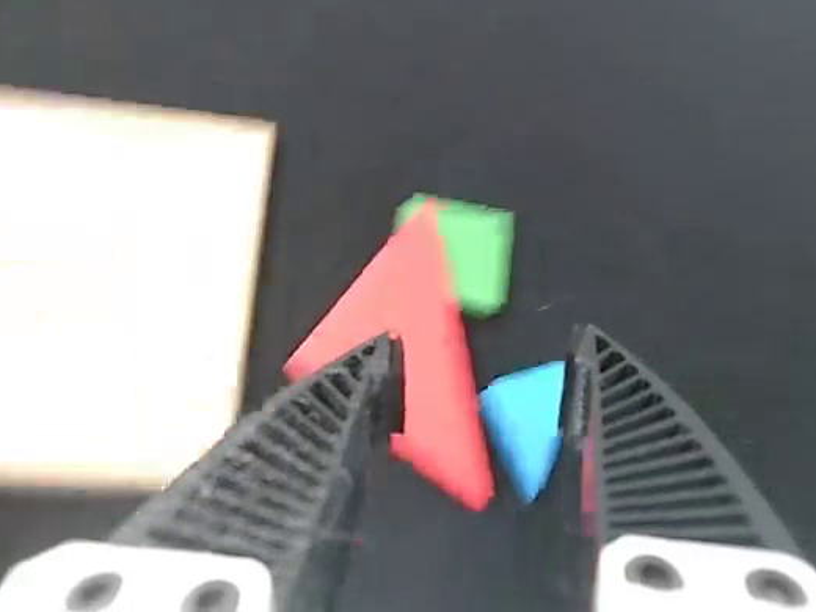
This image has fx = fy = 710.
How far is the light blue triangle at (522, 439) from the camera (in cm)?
19.2
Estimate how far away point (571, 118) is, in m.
0.28
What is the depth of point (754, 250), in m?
0.26
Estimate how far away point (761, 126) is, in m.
0.29
